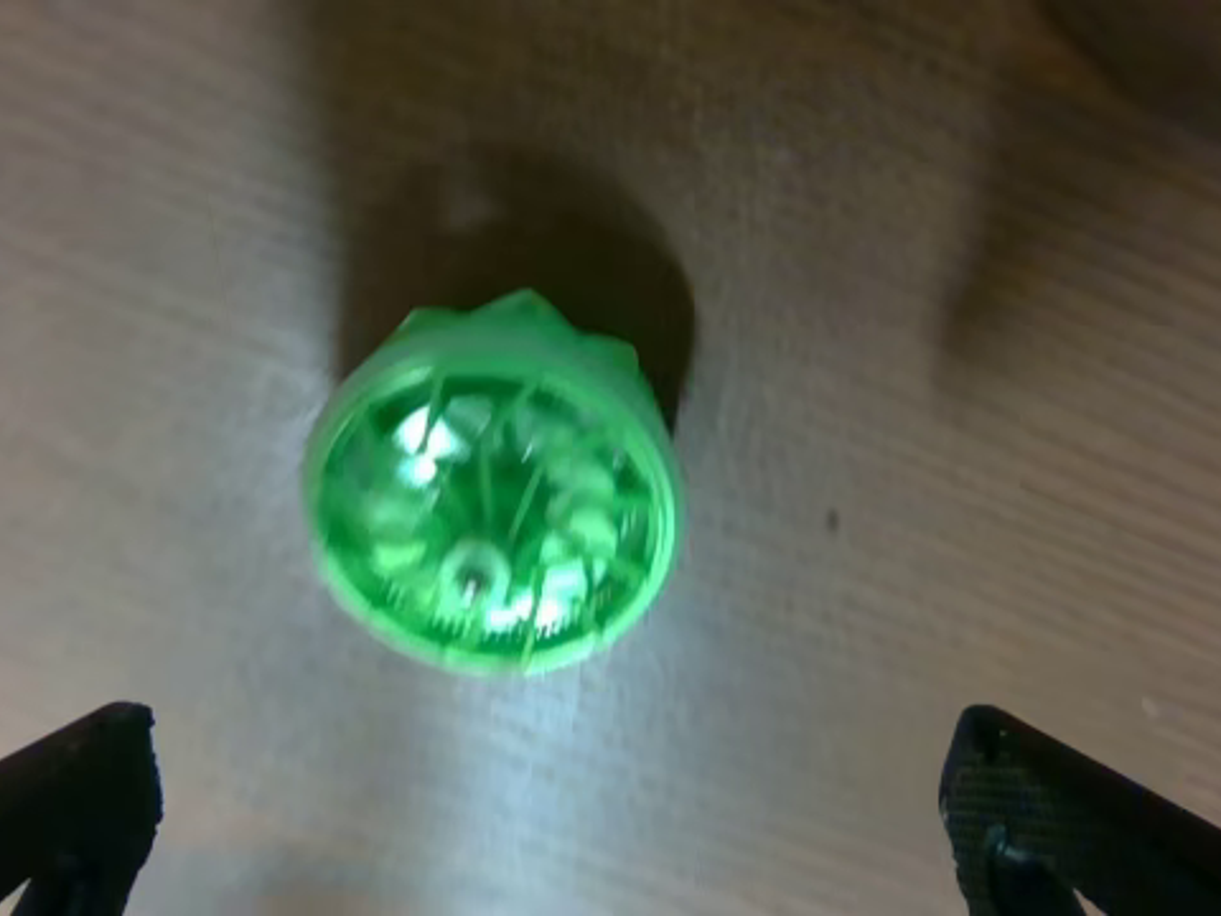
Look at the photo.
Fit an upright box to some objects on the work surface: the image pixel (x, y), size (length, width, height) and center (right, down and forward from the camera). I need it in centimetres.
1. green plastic cup: [494, 489]; [5.0, 4.7, 2.7]; [-1.6, 0.3, 11.9] cm

